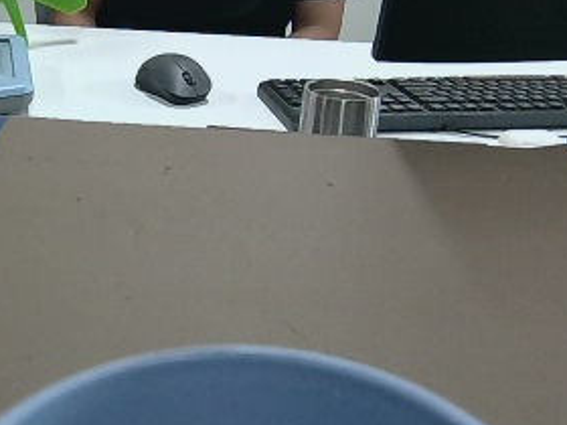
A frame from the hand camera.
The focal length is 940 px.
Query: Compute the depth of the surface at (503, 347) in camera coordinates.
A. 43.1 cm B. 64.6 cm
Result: A
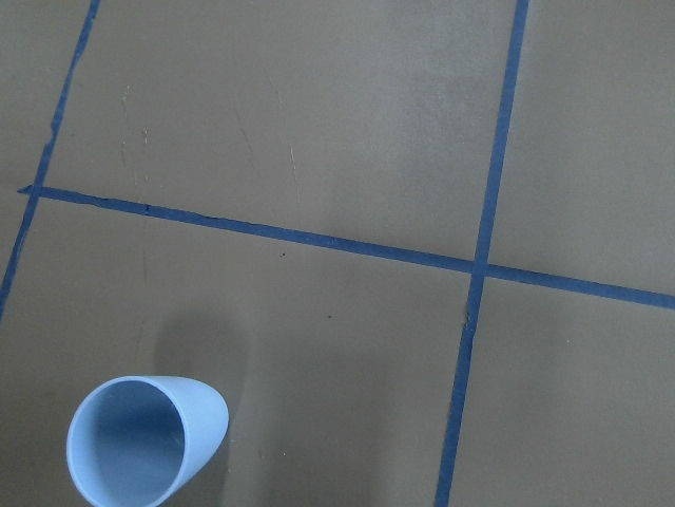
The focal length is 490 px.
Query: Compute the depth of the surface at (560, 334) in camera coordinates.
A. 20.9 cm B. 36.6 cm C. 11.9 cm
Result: B
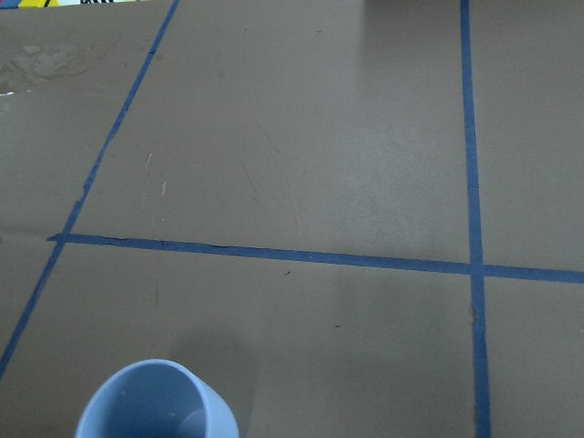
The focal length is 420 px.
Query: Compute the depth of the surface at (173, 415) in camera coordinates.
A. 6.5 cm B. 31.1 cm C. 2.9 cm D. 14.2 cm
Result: B
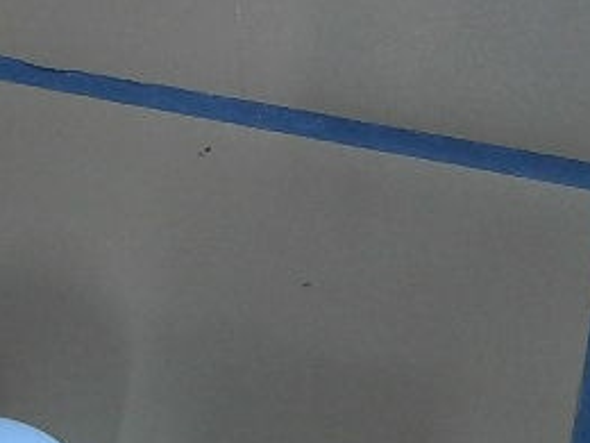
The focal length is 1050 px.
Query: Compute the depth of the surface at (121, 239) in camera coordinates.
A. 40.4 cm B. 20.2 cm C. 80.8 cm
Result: A
